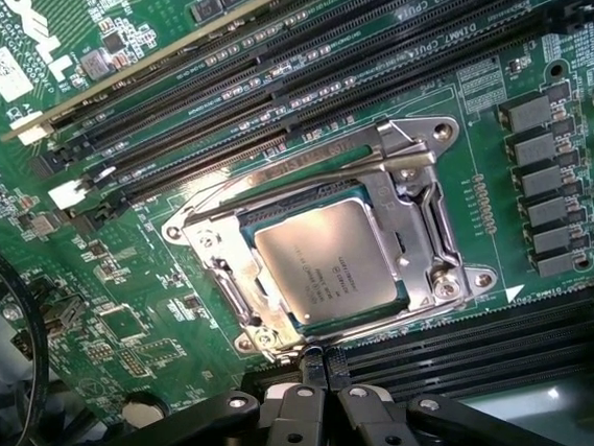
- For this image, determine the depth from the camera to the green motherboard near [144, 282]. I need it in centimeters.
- It's about 15.7 cm away.
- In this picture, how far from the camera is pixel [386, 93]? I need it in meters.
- Depth: 0.115 m.
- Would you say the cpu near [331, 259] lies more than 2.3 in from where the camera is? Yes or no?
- Yes.
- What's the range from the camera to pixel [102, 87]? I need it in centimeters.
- The depth is 11.9 cm.
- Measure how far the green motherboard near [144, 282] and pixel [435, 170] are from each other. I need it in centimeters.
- Approximately 11.3 cm.
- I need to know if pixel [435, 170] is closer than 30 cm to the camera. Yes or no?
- Yes.
